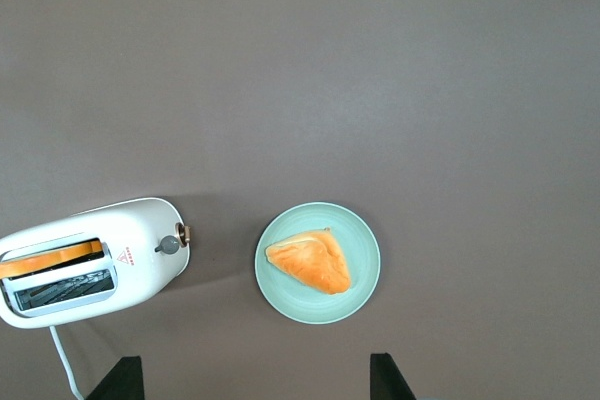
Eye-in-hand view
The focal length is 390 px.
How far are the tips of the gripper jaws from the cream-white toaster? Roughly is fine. 407 mm
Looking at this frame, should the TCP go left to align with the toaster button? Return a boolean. true
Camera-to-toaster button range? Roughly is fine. 486 mm
